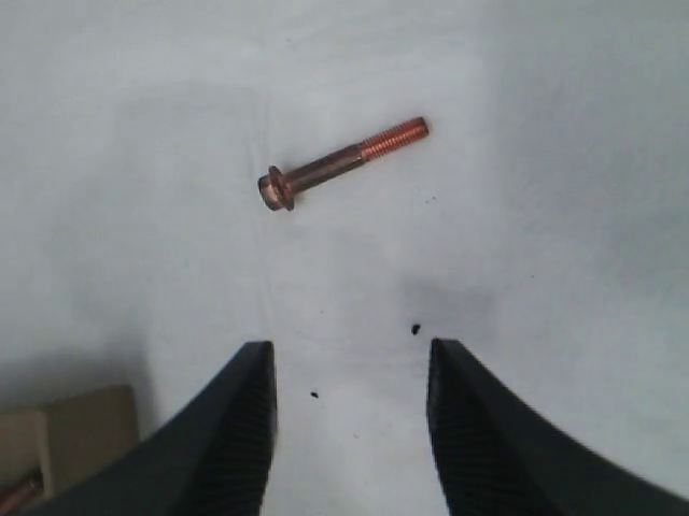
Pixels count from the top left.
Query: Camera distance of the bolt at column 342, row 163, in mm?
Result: Maybe 234 mm.
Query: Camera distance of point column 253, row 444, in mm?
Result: Maybe 96 mm.
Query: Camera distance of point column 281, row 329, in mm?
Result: Maybe 239 mm.
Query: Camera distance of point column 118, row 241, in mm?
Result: Maybe 262 mm.
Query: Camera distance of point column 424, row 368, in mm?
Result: Maybe 223 mm.
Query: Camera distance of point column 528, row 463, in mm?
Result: Maybe 70 mm.
